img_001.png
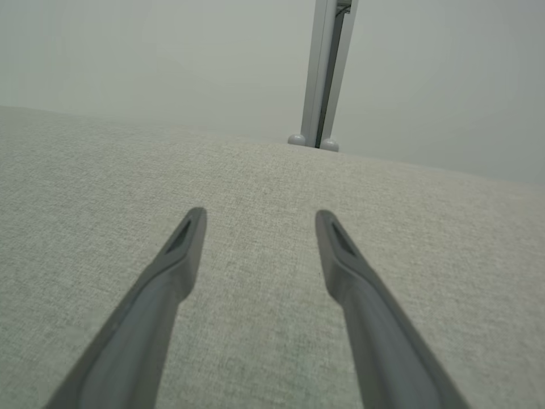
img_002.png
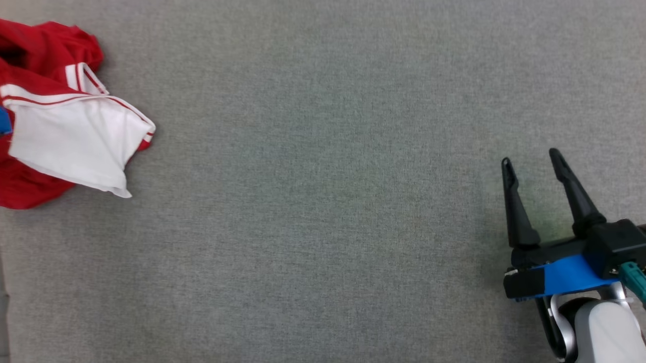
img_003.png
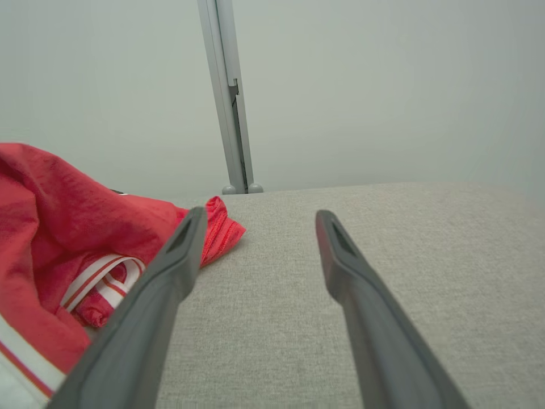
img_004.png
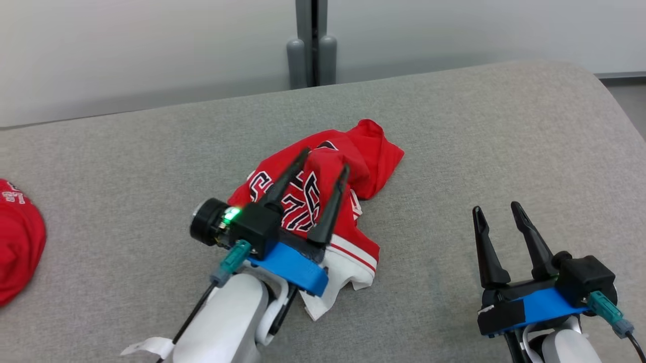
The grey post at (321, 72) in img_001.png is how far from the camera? About 516mm from the camera.
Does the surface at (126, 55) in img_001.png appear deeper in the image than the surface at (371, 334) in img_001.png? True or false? true
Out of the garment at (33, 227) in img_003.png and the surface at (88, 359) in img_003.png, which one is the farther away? Farther: the garment at (33, 227) in img_003.png
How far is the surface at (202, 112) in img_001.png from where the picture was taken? The depth is 625mm.
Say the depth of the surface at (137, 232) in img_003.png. The camera is 225mm from the surface at (137, 232) in img_003.png.
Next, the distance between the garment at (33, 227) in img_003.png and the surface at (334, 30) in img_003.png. The distance is about 590mm.
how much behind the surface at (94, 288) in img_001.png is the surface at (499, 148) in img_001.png Roughly 360mm farther from the camera.
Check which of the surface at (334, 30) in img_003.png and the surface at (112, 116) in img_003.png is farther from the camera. Looks like the surface at (112, 116) in img_003.png.
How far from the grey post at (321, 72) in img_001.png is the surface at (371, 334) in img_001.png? 533mm or so.
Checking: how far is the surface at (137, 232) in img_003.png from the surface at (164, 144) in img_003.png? Approximately 506mm.
